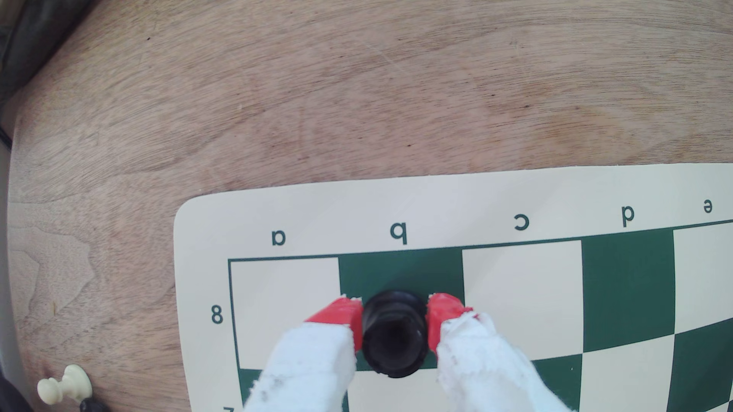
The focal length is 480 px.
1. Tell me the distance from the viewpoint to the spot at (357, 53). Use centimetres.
approximately 15.0 centimetres
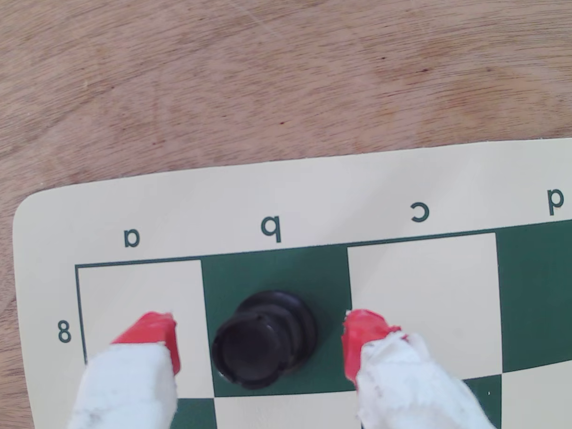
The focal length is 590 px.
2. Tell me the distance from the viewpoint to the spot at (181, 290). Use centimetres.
approximately 14.8 centimetres
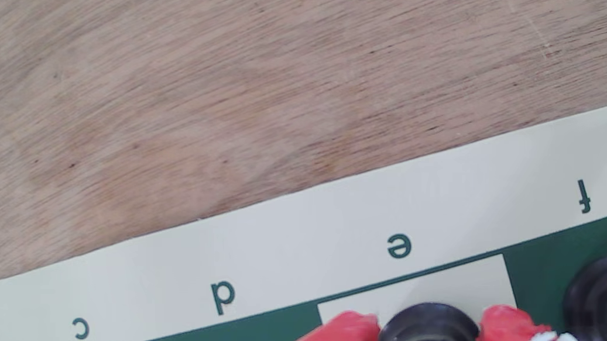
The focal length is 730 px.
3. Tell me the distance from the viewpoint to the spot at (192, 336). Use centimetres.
approximately 14.7 centimetres
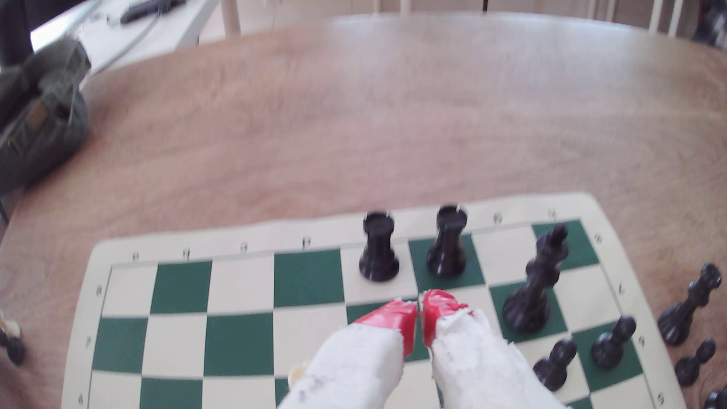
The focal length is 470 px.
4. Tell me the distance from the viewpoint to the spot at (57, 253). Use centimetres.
approximately 25.5 centimetres
